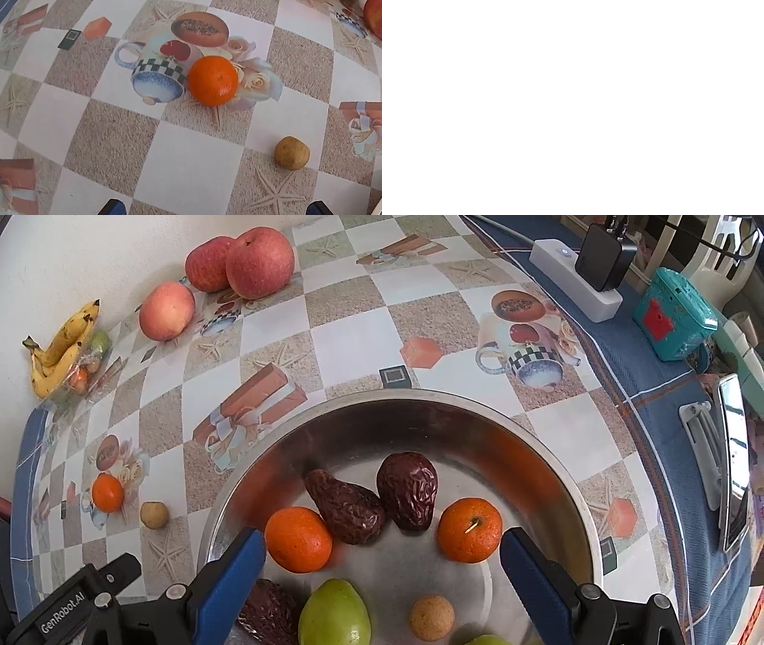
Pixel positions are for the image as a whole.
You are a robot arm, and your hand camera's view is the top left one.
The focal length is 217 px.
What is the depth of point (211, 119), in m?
0.17
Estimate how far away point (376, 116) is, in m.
0.18
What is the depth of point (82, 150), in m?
0.15
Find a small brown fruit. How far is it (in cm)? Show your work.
Pixel: (291, 152)
Endpoints: (283, 168), (299, 139)
Size in the image = sqrt((299 - 283)**2 + (168 - 139)**2) = 33 px
True size ~ 2.4 cm
Distance from the camera = focal length * true size / size in the image = 217 * 2.4 / 33 = 15.8 cm
